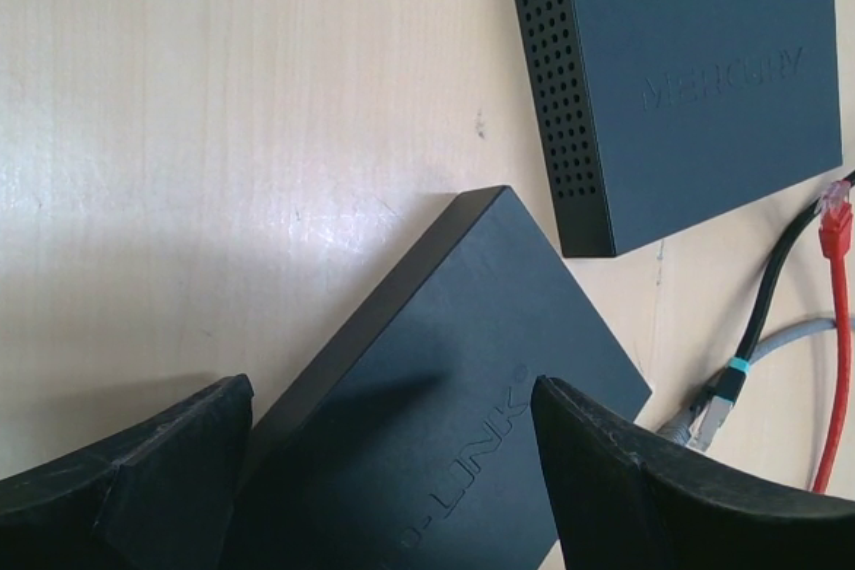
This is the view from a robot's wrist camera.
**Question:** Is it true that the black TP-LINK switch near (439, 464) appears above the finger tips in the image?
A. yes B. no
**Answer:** B.

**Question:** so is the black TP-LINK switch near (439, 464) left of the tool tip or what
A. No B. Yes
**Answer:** A.

